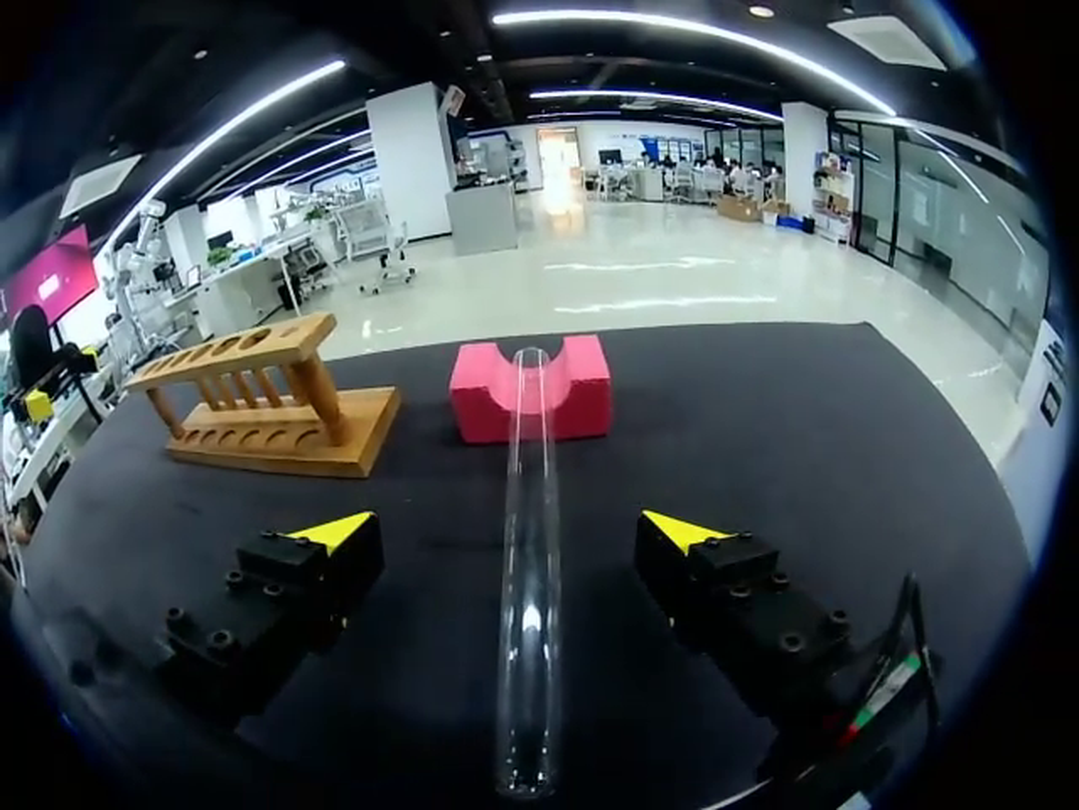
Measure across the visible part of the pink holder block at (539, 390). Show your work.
Real span ~ 8.0 cm
Edge pixels: (449, 398), (610, 384)
Span in the image = sqrt((610 - 449)**2 + (398 - 384)**2) = 162 px
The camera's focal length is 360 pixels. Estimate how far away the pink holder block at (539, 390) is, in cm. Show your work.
Distance from the camera = focal length * real span / span in the image = 360 * 8.0 / 162 = 17.8 cm
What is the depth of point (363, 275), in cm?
362.1
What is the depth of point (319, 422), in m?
0.204
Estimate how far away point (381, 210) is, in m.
2.745
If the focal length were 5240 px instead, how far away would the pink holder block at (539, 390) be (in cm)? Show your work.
Distance from the camera = focal length * real span / span in the image = 5240 * 8.0 / 162 = 258.8 cm
